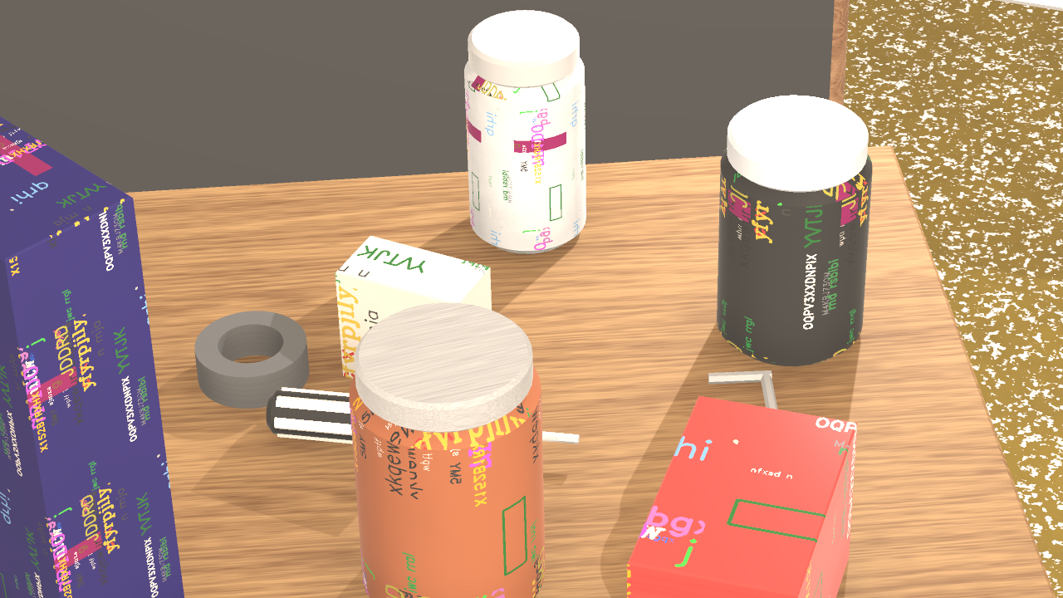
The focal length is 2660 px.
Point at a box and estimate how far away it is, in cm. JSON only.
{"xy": [750, 507], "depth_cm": 109.1}
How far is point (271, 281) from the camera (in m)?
1.367
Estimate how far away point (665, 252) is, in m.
1.381
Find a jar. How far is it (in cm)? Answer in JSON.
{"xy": [526, 131], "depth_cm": 133.2}
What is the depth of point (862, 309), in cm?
130.2
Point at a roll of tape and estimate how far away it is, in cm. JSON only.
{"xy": [248, 341], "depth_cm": 131.0}
